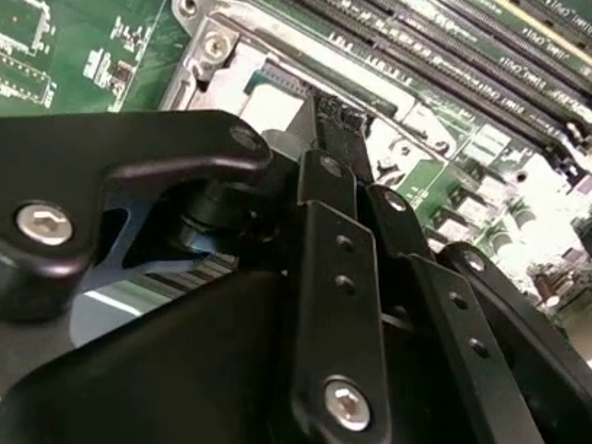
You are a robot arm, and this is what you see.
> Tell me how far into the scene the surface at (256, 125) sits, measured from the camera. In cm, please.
It's about 19.0 centimeters away.
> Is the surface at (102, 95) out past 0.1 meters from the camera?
Yes.
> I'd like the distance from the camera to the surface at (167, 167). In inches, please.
3.9 inches, roughly.
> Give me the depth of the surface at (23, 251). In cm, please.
Roughly 6.9 centimeters.
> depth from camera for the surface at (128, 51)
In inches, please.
Depth: 7.2 inches.
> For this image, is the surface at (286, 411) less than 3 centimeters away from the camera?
No.
